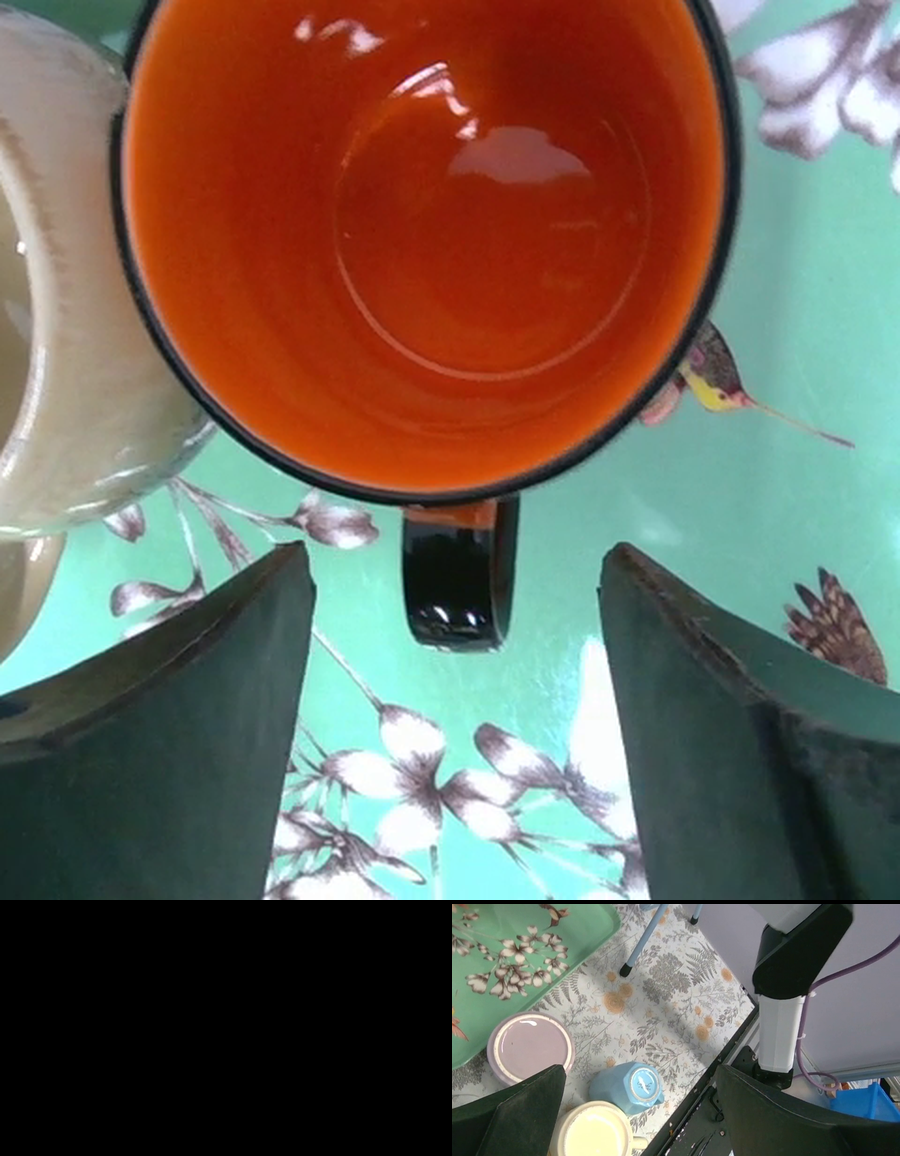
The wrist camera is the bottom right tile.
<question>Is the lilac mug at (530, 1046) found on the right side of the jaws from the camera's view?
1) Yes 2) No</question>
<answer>2)</answer>
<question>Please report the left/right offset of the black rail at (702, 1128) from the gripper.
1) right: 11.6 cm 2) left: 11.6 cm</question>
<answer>1)</answer>
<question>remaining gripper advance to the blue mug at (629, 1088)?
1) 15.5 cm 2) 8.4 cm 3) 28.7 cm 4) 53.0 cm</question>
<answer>2)</answer>
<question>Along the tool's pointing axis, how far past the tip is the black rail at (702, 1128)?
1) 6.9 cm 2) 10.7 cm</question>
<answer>2)</answer>
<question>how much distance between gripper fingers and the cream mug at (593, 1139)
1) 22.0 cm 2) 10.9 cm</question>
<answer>1)</answer>
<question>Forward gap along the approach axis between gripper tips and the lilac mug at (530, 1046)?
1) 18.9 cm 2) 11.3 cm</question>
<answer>2)</answer>
